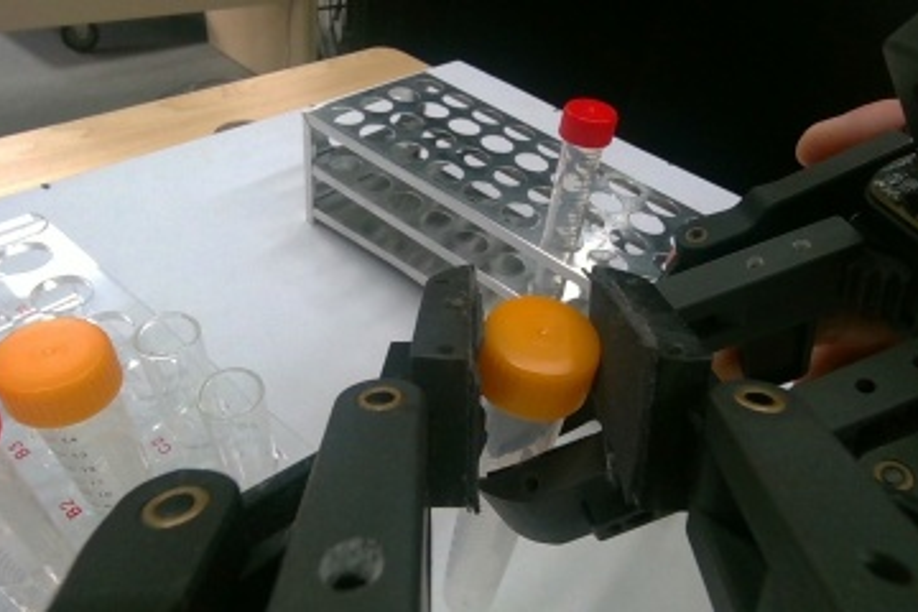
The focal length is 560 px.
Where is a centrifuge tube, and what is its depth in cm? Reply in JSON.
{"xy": [54, 363], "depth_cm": 10.7}
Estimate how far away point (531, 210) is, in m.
0.266
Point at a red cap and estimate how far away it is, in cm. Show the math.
Position in the image: (590, 118)
Edges: (561, 118), (614, 128)
Size in pixels = √((614 - 561)² + (128 - 118)²) = 54 px
True size ≈ 2.0 cm
Distance from the camera = focal length · true size / size in pixels = 560 · 2.0 / 54 = 20.7 cm
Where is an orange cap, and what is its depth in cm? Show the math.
Position in the image: (539, 358)
Edges: (527, 419), (549, 299)
Size in pixels = √((549 - 527)² + (419 - 299)²) = 122 px
True size ≈ 2.1 cm
Distance from the camera = focal length · true size / size in pixels = 560 · 2.1 / 122 = 9.6 cm
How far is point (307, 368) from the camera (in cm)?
26.7
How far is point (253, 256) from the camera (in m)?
0.314
